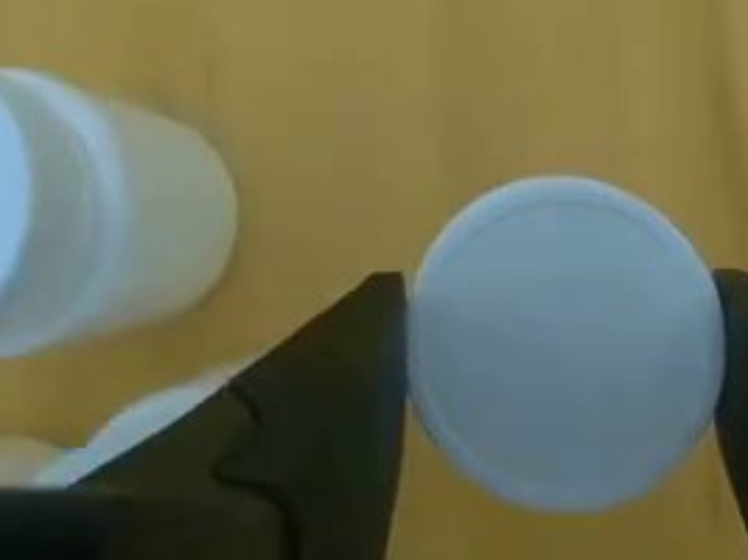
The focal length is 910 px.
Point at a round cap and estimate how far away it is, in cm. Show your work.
Position in the image: (564, 323)
Edge pixels: (565, 177), (565, 511)
Apparent size = 511 - 177 = 334 px
True size ≈ 3.6 cm
Depth = focal length · true size / apparent size = 910 · 3.6 / 334 = 9.8 cm
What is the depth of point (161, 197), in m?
0.139
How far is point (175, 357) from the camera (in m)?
0.171
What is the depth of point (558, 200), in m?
0.100
